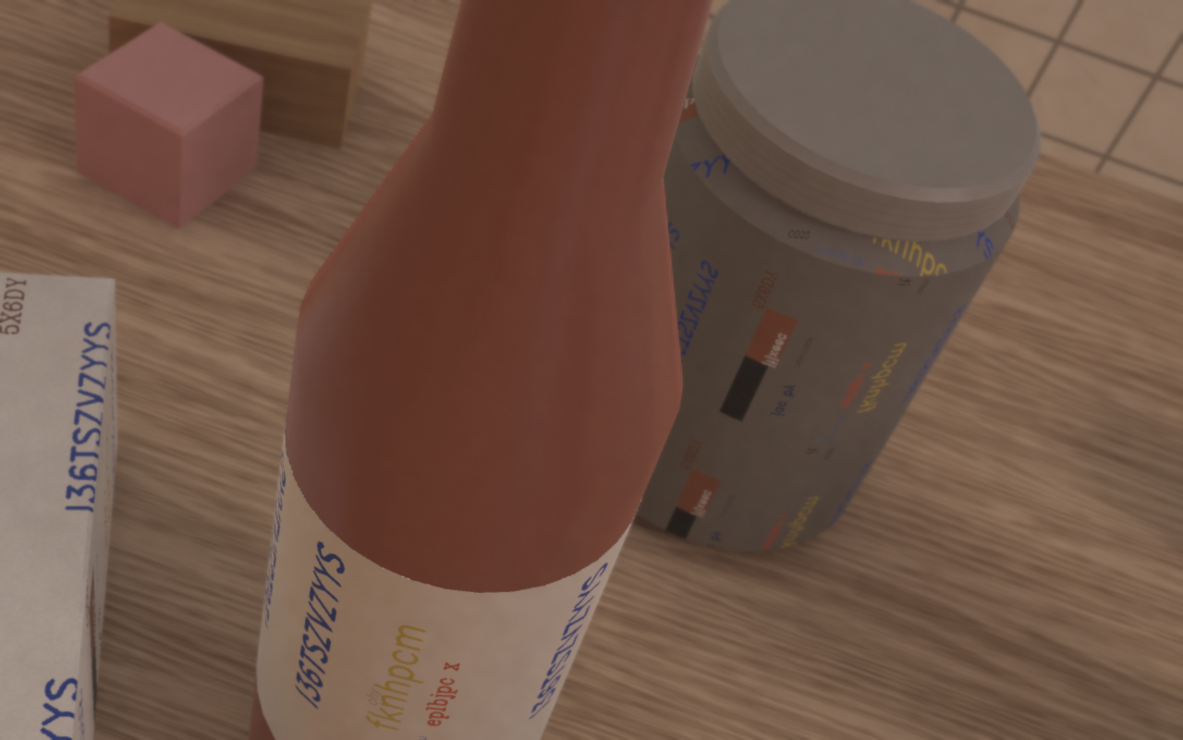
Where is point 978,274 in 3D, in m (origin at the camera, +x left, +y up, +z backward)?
(-0.086, 0.021, -0.315)

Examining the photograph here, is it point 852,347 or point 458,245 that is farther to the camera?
point 852,347

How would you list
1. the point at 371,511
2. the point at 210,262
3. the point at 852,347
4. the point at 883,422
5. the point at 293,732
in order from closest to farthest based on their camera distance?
the point at 371,511 → the point at 293,732 → the point at 852,347 → the point at 883,422 → the point at 210,262

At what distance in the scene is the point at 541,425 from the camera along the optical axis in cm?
19.4

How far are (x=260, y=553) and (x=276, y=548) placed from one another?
4.29 inches

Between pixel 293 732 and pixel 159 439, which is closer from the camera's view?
pixel 293 732

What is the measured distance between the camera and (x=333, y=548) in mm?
219

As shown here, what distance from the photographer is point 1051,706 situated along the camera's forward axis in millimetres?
370

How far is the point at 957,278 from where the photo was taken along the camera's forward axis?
0.309 metres

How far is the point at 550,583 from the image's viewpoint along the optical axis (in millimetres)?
219

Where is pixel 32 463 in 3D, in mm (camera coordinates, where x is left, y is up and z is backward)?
(109, -18, -277)

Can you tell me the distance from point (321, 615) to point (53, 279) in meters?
0.122

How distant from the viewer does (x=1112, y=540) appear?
416 millimetres

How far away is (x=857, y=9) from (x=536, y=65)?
0.611 ft

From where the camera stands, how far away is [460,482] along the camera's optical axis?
0.197 meters

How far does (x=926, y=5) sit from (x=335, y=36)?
368 millimetres

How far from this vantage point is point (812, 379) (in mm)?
324

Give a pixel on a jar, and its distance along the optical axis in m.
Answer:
[823,250], 0.299 m
